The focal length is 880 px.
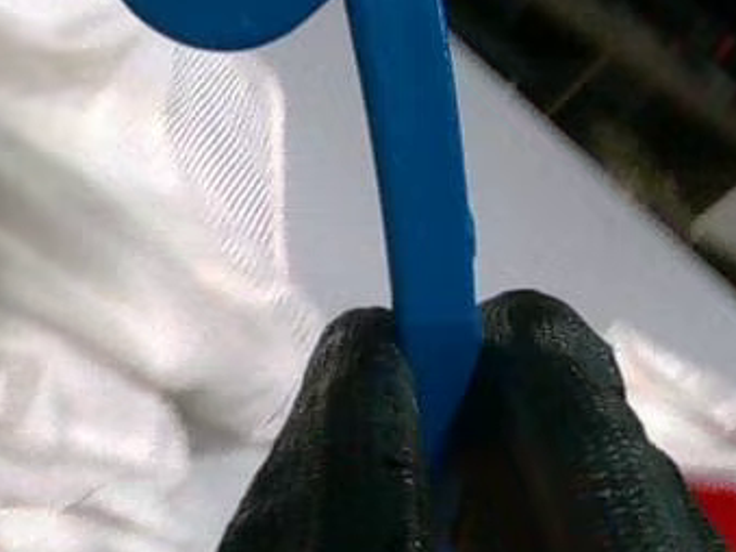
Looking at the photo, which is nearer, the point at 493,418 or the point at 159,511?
the point at 493,418

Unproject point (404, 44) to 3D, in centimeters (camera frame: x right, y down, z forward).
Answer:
(0.3, -2.0, 7.4)

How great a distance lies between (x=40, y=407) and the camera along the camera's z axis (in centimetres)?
17.7

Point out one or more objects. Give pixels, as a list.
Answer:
- blue hanger [404,148]

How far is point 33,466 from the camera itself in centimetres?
16.8

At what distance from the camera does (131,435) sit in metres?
0.194

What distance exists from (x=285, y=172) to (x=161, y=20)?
12.73 inches

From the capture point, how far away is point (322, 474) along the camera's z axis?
68 mm

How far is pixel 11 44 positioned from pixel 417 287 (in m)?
0.176

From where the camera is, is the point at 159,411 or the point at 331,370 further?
the point at 159,411

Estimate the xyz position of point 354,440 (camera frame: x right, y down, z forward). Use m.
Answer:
(-0.001, 0.013, 0.071)

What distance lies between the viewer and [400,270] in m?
0.081

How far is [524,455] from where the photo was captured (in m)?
0.071

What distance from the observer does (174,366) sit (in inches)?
8.84

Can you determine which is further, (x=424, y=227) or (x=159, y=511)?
(x=159, y=511)

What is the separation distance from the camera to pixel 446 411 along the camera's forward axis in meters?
0.085

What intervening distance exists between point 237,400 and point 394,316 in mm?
180

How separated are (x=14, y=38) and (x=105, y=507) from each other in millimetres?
121
